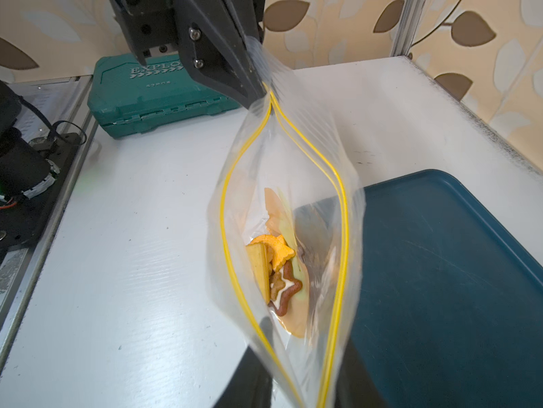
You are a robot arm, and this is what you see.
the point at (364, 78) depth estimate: 50.7 centimetres.
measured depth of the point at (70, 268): 29.7 centimetres.
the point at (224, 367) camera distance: 22.2 centimetres.
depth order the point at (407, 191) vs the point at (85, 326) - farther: The point at (407, 191).
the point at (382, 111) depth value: 42.9 centimetres.
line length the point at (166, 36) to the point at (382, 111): 39.9 centimetres.
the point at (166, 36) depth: 16.8 centimetres.
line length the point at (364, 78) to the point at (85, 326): 61.5 centimetres.
